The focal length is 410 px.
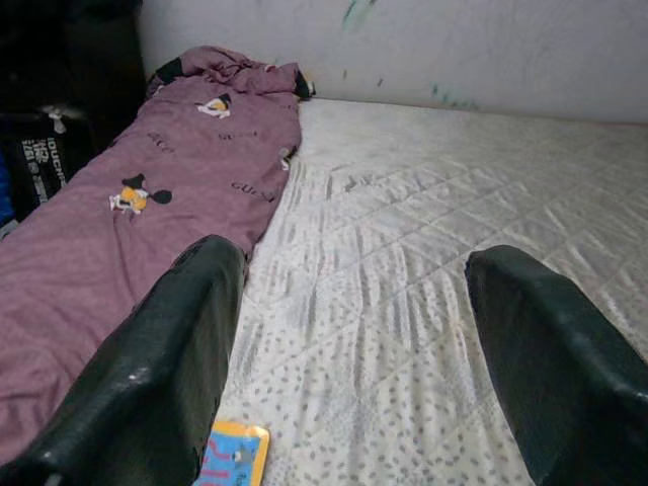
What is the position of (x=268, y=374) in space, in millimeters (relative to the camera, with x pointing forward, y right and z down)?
(506, -67, 167)

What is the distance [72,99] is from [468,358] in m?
1.141

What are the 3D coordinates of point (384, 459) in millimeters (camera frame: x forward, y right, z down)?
(431, 64, 232)

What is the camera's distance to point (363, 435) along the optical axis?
450 mm

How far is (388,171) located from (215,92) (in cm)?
57.2

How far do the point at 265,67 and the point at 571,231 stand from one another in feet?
3.239

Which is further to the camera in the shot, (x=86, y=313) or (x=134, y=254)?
(x=134, y=254)

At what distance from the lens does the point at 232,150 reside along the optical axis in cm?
95.0

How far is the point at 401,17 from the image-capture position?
1250mm

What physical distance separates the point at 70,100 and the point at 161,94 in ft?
0.757

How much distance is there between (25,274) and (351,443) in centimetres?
50.7

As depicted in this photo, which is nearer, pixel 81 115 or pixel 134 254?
pixel 134 254

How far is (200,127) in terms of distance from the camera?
1.022 meters

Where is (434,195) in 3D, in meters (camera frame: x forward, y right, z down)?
(0.888, 0.239, -0.089)

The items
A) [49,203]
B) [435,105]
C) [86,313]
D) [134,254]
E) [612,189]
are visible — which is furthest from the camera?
[435,105]

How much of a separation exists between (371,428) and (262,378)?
140 mm

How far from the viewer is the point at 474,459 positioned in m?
0.436

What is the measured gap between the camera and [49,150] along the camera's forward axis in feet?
3.818

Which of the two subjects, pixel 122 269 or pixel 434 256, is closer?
pixel 122 269

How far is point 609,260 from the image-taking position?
0.737 metres

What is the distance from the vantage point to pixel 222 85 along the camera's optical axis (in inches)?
48.77

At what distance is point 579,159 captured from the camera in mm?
1102

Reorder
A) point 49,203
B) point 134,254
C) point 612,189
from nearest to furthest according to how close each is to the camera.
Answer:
1. point 134,254
2. point 49,203
3. point 612,189
